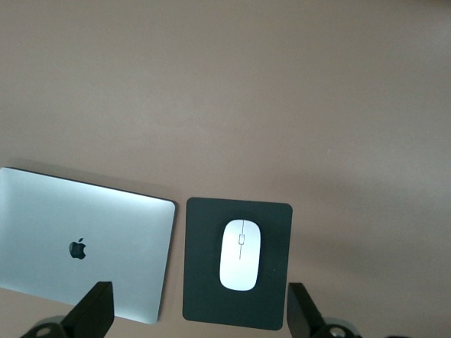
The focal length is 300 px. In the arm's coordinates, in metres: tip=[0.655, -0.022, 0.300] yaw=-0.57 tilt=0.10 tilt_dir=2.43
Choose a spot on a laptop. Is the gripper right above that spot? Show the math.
Laptop: at (79, 245)
Spot straight below the gripper: (231, 212)
Gap right in the picture ≈ -0.252 m
Gap up in the picture ≈ -0.055 m
Picture right, in the arm's axes = (cos(yaw), sin(yaw)) = (cos(-0.57), sin(-0.57)) = (0.842, -0.540)
Picture up, in the arm's axes = (-sin(yaw), cos(yaw)) = (0.540, 0.842)
Move = gap right × picture right + gap up × picture up = -0.252 × (0.842, -0.540) + (-0.055) × (0.540, 0.842) = (-0.242, 0.090) m
New position = tip + move = (0.655, -0.022) + (-0.242, 0.090) = (0.413, 0.068) m
Distance to move = √((-0.242)² + 0.090²) = 0.258 m
Lined up (within 0.02 m)? 0.258 ≥ 0.02, so no
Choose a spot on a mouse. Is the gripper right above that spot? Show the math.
Mouse: at (240, 254)
Spot straight below the gripper: (231, 212)
Gap right in the picture ≈ 0.013 m
Gap up in the picture ≈ -0.063 m
Picture right, in the arm's axes = (cos(yaw), sin(yaw)) = (cos(-0.57), sin(-0.57)) = (0.842, -0.540)
Picture up, in the arm's axes = (-sin(yaw), cos(yaw)) = (0.540, 0.842)
Move = gap right × picture right + gap up × picture up = 0.013 × (0.842, -0.540) + (-0.063) × (0.540, 0.842) = (-0.023, -0.060) m
New position = tip + move = (0.655, -0.022) + (-0.023, -0.060) = (0.632, -0.082) m
Distance to move = √((-0.023)² + (-0.060)²) = 0.064 m
Lined up (within 0.02 m)? 0.064 ≥ 0.02, so no
